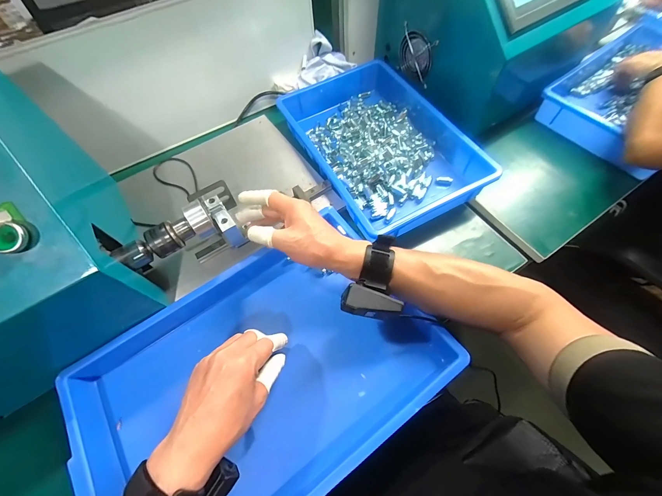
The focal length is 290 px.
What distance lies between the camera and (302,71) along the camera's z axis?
60.7 centimetres

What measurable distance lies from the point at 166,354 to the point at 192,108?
0.45 m

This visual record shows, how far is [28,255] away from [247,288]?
0.792 ft

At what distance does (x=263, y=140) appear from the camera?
1.845 feet

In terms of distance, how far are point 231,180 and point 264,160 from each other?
0.07 metres

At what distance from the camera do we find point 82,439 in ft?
1.08

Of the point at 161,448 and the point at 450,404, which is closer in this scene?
the point at 161,448

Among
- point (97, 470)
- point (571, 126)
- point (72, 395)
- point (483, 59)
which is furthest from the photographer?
point (571, 126)

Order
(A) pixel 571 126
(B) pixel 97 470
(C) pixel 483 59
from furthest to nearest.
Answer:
(A) pixel 571 126
(C) pixel 483 59
(B) pixel 97 470

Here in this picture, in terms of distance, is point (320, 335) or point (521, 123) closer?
point (320, 335)

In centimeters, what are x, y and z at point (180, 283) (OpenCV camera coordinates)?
(-22.6, 5.3, 43.4)

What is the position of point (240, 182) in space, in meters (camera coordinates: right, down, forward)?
(-0.163, -0.118, 0.523)

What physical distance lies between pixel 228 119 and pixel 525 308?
2.016 feet

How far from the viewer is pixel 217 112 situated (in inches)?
23.16

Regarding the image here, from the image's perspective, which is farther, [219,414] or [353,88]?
[353,88]

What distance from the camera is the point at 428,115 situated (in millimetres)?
536

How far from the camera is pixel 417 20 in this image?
0.56m

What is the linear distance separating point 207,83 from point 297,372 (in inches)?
21.21

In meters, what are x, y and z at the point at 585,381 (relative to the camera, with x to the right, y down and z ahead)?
(0.208, 0.110, 0.237)

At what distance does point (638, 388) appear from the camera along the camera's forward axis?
21.8 centimetres

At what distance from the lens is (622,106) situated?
57.2cm

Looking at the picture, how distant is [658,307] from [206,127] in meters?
1.15

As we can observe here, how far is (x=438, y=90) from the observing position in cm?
54.3
